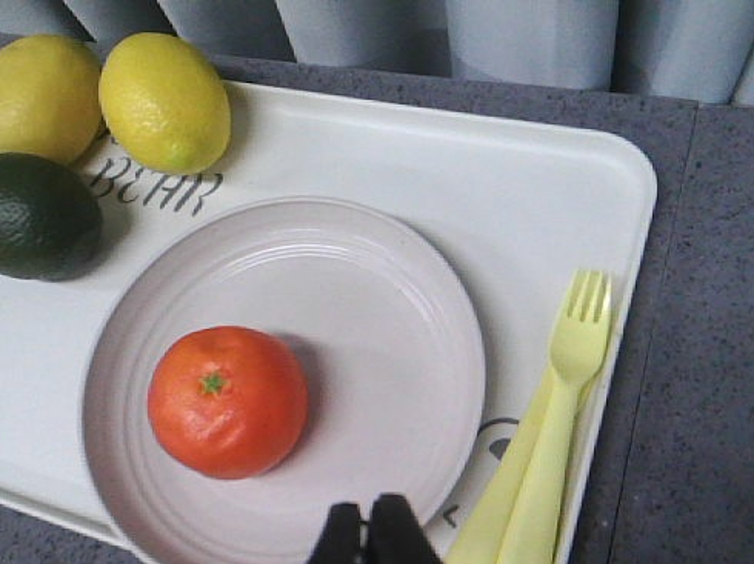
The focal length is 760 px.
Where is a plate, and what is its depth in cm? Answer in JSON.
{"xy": [330, 275], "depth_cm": 40.1}
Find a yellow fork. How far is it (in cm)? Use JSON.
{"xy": [579, 338], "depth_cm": 34.8}
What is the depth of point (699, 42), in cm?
36.9
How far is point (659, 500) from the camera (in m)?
0.33
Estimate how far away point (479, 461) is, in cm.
34.8
